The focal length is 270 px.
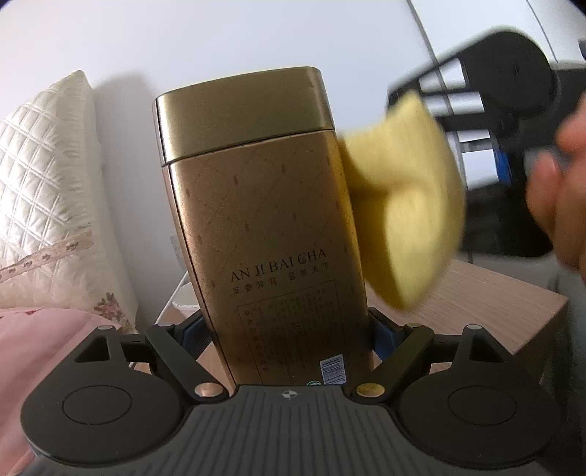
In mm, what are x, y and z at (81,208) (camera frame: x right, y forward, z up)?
(-336, 350, 61)

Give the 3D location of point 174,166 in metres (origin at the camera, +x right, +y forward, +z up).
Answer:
(-0.040, 0.088, 0.028)

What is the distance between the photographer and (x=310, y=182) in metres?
0.095

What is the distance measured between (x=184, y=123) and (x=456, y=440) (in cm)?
11.9

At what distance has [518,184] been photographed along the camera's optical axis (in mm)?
91

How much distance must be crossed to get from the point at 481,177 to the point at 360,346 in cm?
59.6

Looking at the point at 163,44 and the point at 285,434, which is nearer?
the point at 285,434

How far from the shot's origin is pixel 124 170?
1.495ft

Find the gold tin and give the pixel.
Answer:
(263,227)

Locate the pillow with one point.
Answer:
(44, 190)

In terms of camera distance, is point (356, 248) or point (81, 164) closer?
point (356, 248)

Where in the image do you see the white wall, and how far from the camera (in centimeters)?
(219,37), 46.0 centimeters

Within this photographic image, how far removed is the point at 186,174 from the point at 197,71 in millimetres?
532

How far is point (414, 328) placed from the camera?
94 millimetres

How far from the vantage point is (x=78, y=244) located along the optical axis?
0.343 m

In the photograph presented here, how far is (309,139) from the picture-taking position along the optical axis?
0.093 meters

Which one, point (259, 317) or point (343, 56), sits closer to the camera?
point (259, 317)

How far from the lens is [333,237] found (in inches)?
3.92

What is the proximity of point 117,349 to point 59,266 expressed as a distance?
400mm

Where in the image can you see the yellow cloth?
(406, 204)

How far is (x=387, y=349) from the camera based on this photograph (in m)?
0.102
